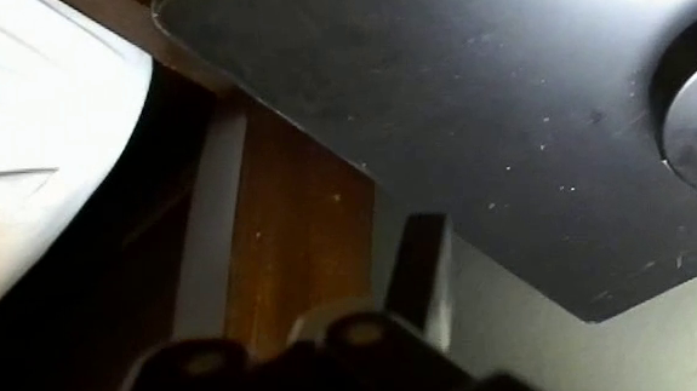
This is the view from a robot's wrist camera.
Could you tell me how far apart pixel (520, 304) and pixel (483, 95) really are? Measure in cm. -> Approx. 39.7cm
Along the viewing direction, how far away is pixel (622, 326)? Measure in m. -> Approx. 0.712m
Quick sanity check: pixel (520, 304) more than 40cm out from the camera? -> Yes
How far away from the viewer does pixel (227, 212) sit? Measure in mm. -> Approx. 656mm
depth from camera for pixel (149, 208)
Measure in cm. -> Approx. 82.0cm
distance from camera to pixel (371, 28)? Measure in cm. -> Approx. 43.0cm
